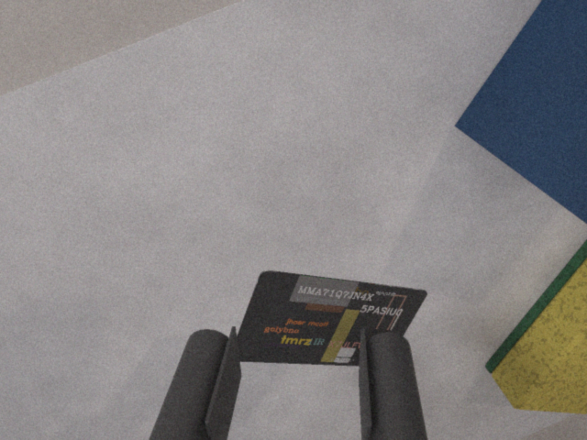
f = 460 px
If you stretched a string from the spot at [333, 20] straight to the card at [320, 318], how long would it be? 12.9 centimetres
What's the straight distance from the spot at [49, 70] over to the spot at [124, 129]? 2.5 centimetres
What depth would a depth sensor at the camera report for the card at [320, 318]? 21.3 centimetres
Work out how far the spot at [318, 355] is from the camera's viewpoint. 22.7 centimetres
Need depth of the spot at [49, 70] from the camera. 13.7 centimetres
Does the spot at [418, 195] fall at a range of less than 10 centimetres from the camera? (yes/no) No
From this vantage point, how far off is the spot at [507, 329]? 25.2 centimetres
